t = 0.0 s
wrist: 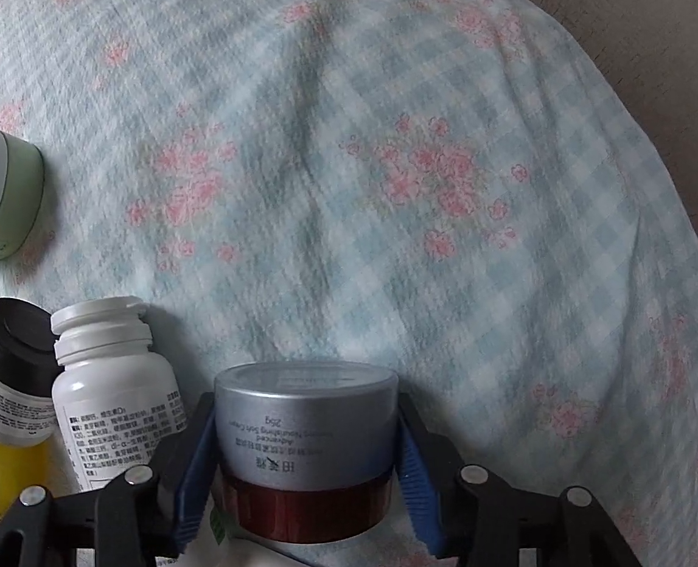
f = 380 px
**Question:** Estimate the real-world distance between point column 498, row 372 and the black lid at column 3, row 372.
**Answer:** 18.2 cm

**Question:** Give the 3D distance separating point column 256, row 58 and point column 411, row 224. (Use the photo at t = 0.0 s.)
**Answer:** 9.5 cm

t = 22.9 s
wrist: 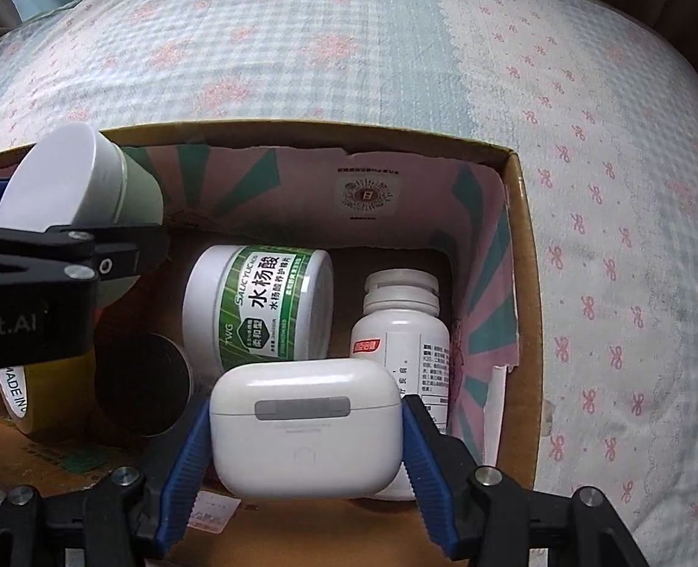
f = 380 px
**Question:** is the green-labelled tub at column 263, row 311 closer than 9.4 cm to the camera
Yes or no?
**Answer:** no

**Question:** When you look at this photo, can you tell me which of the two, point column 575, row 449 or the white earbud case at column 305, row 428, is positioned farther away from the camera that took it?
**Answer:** point column 575, row 449

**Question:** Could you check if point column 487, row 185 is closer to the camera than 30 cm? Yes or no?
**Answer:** yes

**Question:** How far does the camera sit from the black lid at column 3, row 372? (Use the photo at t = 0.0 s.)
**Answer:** 8.8 cm

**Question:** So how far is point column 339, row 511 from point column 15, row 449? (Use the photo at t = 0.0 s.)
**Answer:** 15.7 cm

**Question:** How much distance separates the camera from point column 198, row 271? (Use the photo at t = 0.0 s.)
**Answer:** 13.0 cm

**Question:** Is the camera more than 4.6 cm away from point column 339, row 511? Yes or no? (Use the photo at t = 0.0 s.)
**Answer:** yes

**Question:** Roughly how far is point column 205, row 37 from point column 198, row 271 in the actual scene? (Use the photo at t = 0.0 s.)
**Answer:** 11.2 cm

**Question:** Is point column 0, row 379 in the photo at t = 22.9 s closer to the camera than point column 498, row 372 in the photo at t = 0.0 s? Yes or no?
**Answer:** no

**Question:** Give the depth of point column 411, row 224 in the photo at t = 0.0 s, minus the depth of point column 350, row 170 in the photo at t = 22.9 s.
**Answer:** -2.4 cm

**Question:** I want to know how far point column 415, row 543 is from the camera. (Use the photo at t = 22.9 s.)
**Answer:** 11.6 cm

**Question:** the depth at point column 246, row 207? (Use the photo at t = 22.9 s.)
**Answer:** 18.5 cm

